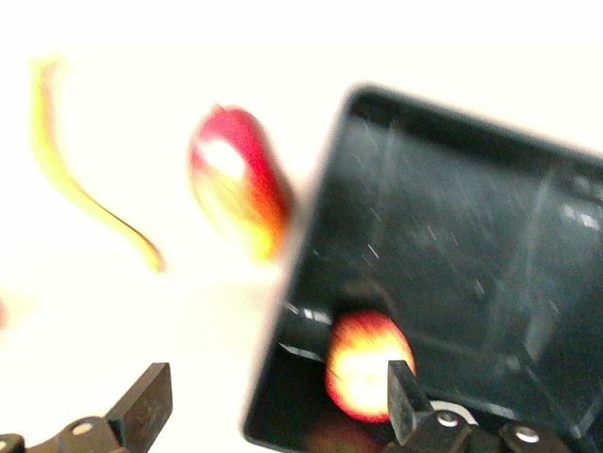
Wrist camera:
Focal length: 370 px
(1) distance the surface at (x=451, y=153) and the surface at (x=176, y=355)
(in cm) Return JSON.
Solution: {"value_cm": 30.1}
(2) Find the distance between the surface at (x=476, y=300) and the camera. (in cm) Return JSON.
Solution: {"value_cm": 31.0}
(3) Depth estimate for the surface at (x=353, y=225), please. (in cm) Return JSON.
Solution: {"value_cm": 29.7}
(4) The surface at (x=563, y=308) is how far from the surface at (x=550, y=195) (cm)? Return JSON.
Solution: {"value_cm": 10.0}
